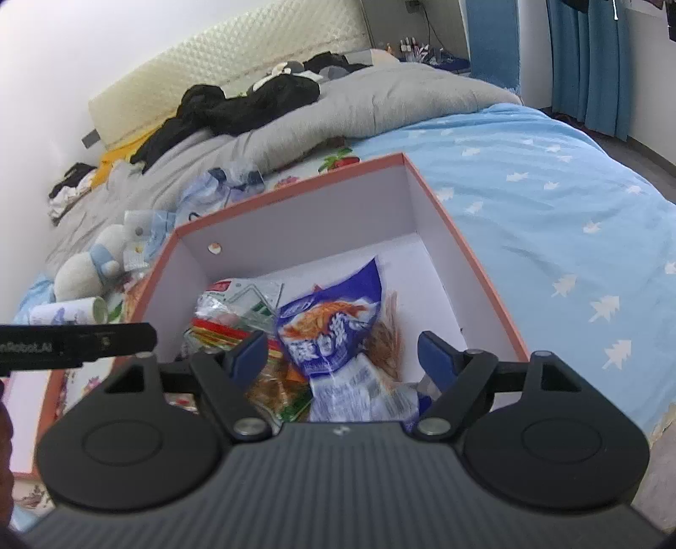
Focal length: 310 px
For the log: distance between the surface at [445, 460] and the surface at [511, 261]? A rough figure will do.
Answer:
323 mm
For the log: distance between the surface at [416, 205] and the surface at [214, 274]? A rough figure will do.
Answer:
284 mm
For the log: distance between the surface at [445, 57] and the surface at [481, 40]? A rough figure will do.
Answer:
303 mm
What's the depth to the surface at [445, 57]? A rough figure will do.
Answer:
1470 mm
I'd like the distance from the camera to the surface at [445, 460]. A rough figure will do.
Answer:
45 mm
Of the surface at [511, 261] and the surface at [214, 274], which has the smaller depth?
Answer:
the surface at [511, 261]
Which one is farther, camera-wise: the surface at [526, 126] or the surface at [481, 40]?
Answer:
the surface at [481, 40]
